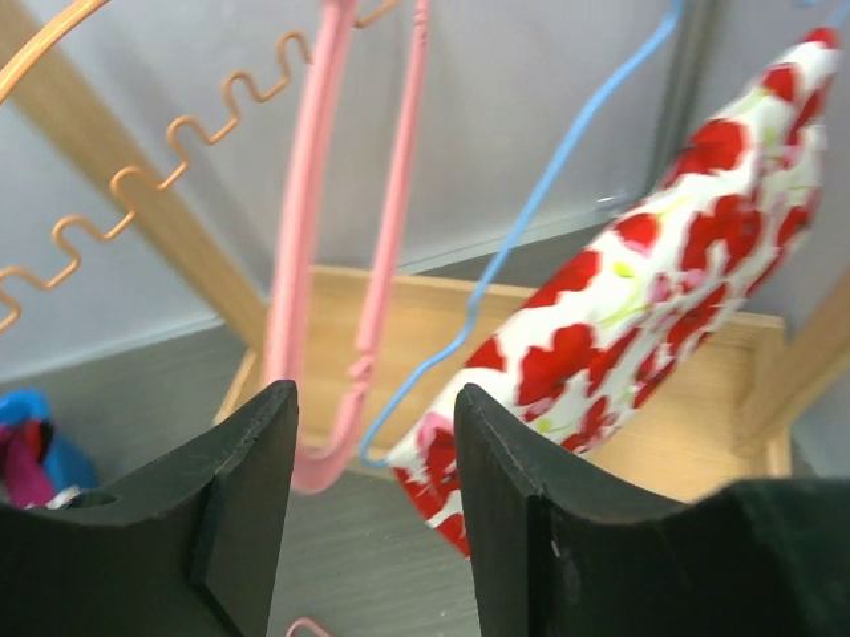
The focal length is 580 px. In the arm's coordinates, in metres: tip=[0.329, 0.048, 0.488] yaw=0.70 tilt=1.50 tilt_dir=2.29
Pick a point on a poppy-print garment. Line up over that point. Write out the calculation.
Poppy-print garment: pixel (693, 226)
Spot straight below the gripper: below the picture
Offset right in the picture ≈ 0.137 m
Offset up in the picture ≈ 0.135 m
Picture right, in the arm's axes = (cos(yaw), sin(yaw)) = (cos(0.70), sin(0.70)) = (0.765, 0.644)
Picture up, in the arm's axes = (-sin(yaw), cos(yaw)) = (-0.644, 0.765)
Move = offset right × picture right + offset up × picture up = 0.137 × (0.765, 0.644) + 0.135 × (-0.644, 0.765) = (0.018, 0.192) m
Target = tip + move = (0.329, 0.048) + (0.018, 0.192) = (0.347, 0.240) m
Distance to move = √(0.018² + 0.192²) = 0.193 m
Lined up before the move (within 0.02 m)? 0.193 ≥ 0.02, so no
